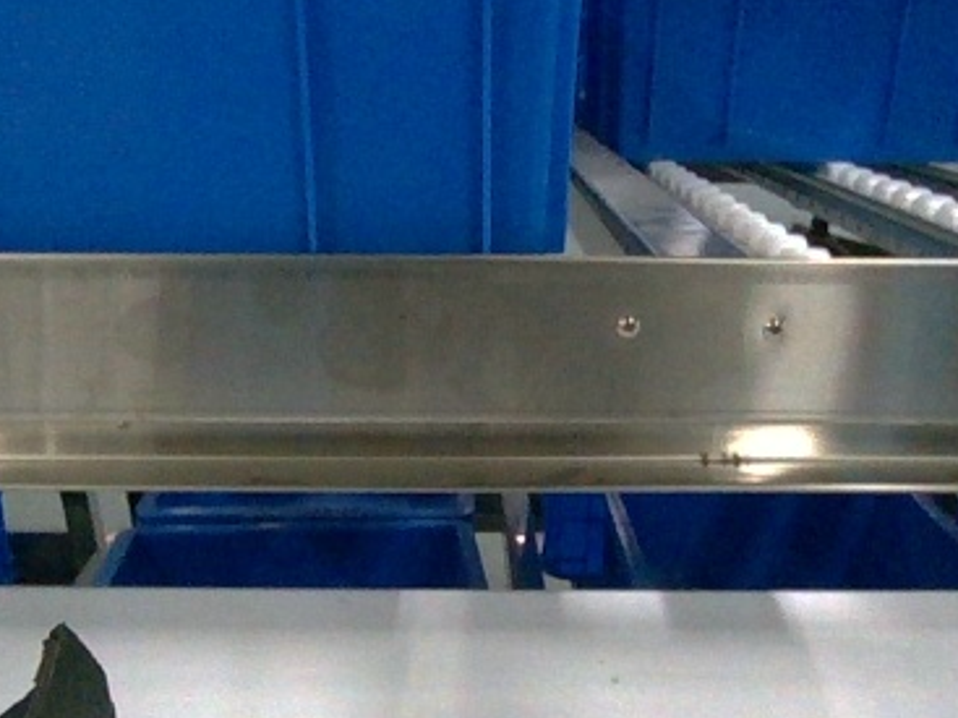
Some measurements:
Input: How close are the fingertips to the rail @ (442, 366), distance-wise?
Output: The gap is 12.7 inches.
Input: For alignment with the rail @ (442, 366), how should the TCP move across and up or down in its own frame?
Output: The gripper should go 0.7 inches left and 4.5 inches down.
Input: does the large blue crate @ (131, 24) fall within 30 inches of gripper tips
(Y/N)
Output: Y
